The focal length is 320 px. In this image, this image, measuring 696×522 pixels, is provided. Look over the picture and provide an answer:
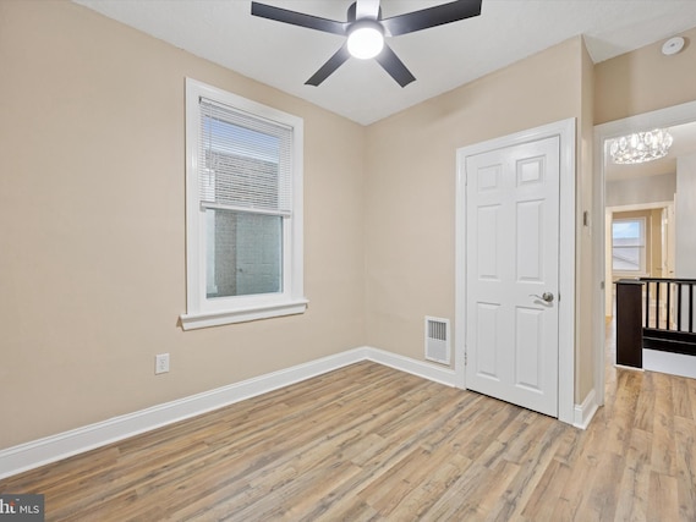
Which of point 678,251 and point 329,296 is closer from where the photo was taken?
point 329,296

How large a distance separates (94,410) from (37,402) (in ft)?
0.97

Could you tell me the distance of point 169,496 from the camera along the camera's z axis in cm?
165

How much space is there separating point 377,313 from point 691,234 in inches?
204

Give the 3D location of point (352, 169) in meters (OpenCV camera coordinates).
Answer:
(0.06, -1.09, 3.76)

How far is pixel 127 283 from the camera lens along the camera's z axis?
220 cm

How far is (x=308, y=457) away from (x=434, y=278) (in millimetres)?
1979

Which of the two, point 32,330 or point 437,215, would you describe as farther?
point 437,215

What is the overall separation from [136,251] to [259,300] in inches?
42.3

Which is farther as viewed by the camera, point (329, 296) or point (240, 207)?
point (329, 296)

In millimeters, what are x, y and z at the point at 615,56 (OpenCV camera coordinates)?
(2118, -1614, 2481)

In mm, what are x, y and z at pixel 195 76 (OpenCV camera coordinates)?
(-1201, -1451, 2501)

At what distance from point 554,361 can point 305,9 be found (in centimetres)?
306

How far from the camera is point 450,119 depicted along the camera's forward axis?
3.05 meters

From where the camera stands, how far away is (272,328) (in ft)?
9.80

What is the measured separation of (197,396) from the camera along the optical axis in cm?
250

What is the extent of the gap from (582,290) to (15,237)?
372 centimetres

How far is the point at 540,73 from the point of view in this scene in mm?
2464

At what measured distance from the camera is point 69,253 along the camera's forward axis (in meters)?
1.99

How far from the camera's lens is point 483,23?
2153 millimetres

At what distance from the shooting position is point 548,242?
7.97 feet

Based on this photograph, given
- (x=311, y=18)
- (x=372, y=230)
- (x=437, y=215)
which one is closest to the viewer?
(x=311, y=18)

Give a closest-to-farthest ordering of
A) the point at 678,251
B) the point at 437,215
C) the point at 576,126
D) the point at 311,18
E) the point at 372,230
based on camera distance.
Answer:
the point at 311,18
the point at 576,126
the point at 437,215
the point at 372,230
the point at 678,251
